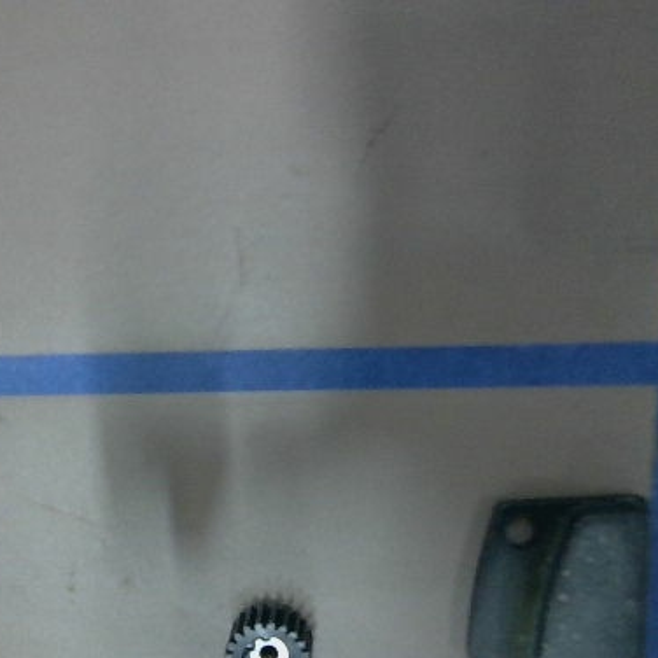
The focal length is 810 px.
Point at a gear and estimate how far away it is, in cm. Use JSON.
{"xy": [272, 634], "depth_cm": 21.1}
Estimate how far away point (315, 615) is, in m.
0.218
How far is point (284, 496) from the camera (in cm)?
21.1
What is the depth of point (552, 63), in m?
0.182
